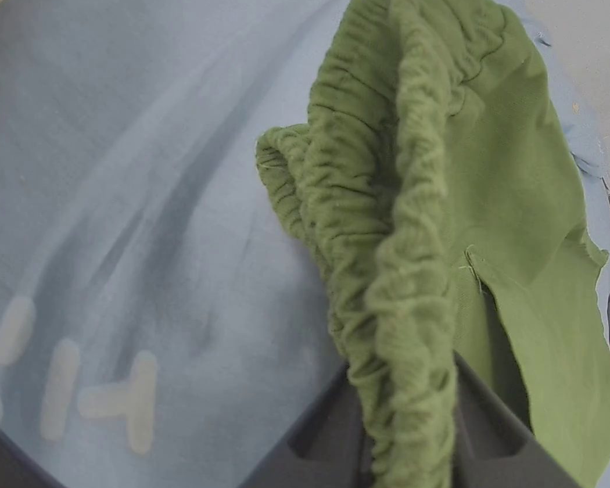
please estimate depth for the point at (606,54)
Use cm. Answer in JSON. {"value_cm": 82.9}
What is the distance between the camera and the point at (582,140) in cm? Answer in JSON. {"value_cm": 46.2}
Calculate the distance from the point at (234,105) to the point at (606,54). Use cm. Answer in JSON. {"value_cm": 192.9}
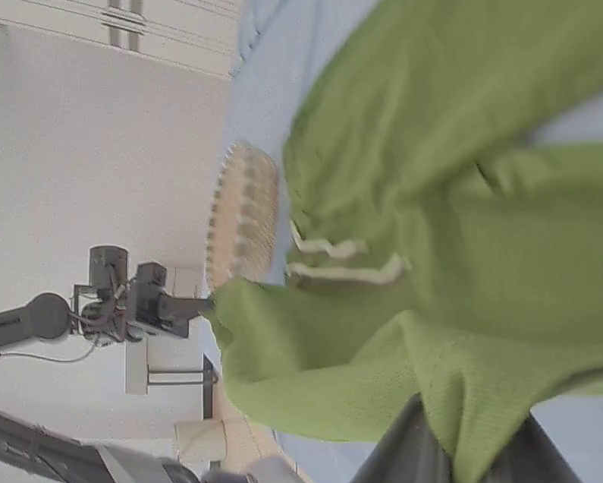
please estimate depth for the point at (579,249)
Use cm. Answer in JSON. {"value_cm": 15.9}
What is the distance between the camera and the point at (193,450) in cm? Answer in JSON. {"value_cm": 333.2}
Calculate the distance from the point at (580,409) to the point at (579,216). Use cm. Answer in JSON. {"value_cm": 10.5}
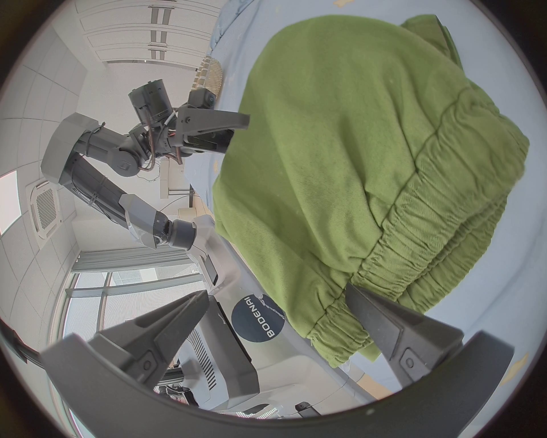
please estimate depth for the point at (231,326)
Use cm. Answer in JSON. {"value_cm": 17.7}
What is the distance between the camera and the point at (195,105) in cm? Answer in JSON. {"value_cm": 16.1}
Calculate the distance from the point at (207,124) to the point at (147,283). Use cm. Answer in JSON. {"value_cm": 319.8}
